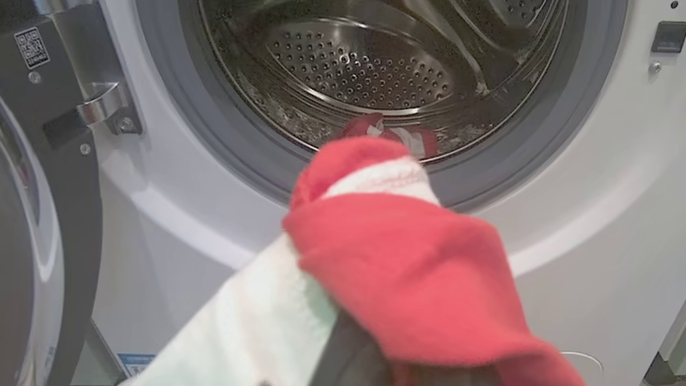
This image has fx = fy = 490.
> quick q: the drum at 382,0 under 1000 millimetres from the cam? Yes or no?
Yes
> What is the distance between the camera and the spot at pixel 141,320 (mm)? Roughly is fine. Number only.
521
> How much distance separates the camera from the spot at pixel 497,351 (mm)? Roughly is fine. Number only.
73
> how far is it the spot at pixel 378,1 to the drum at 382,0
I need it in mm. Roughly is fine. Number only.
6
